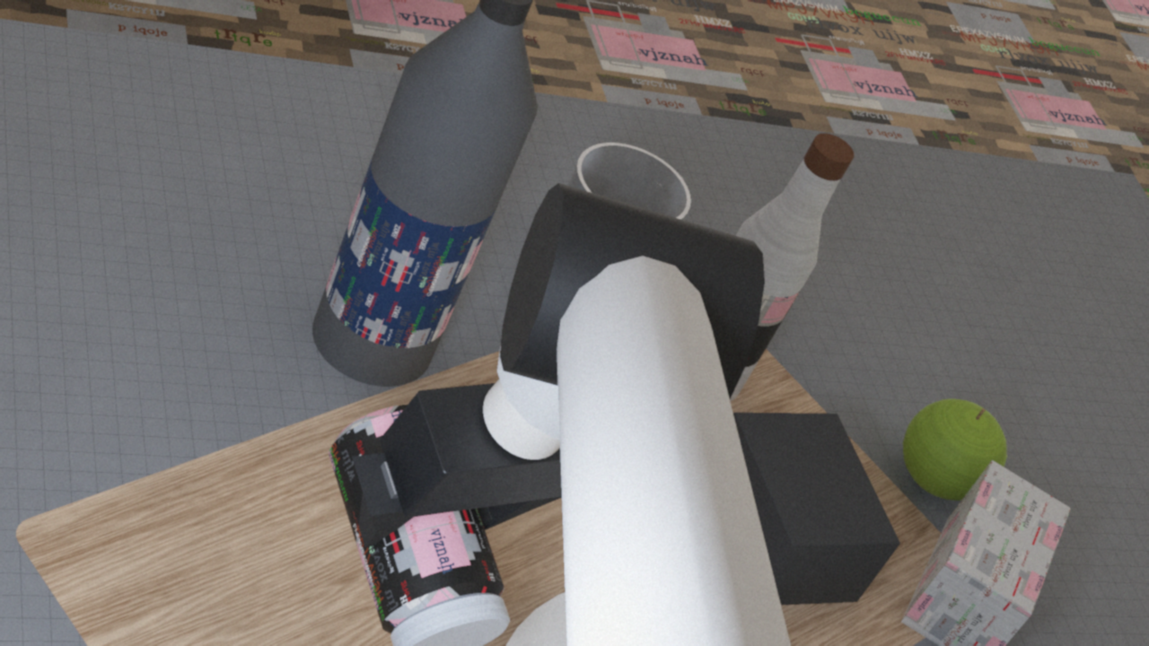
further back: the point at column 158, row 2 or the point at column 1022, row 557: The point at column 158, row 2.
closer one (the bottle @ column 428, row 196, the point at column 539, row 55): The bottle @ column 428, row 196.
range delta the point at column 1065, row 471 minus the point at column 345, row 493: 47 cm.
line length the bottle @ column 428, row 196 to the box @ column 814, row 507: 34 cm.
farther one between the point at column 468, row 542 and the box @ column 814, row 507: The box @ column 814, row 507.
